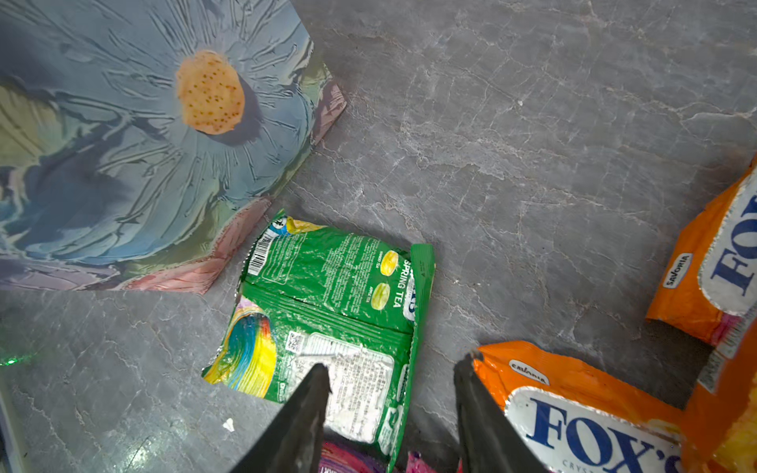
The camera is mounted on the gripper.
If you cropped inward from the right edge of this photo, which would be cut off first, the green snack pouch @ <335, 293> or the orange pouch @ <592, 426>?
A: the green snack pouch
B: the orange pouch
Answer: B: the orange pouch
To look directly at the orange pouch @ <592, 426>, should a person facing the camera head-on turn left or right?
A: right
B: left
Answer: B: left
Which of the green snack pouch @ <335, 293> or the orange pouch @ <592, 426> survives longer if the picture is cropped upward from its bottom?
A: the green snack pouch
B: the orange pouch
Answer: A: the green snack pouch
